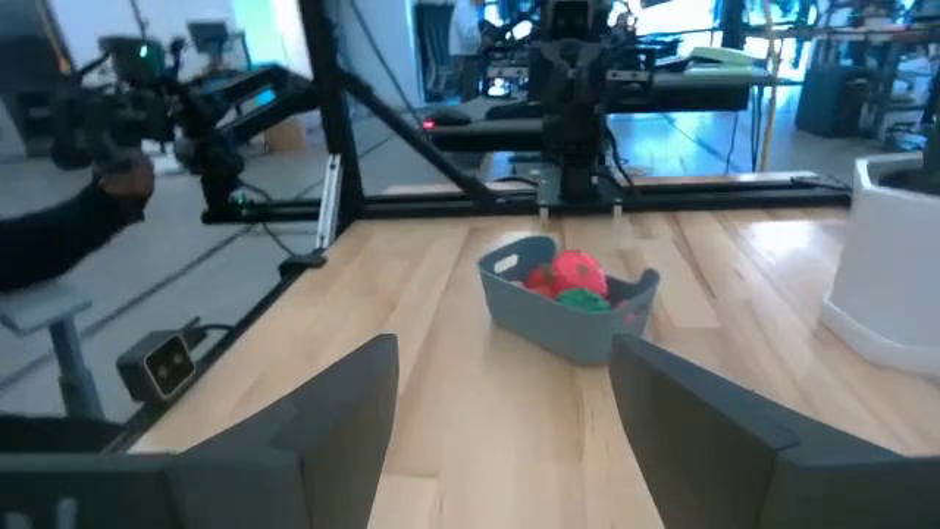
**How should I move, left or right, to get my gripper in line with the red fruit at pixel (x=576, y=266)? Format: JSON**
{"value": "right"}

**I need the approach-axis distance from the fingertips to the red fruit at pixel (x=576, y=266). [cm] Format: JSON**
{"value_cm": 30.6}

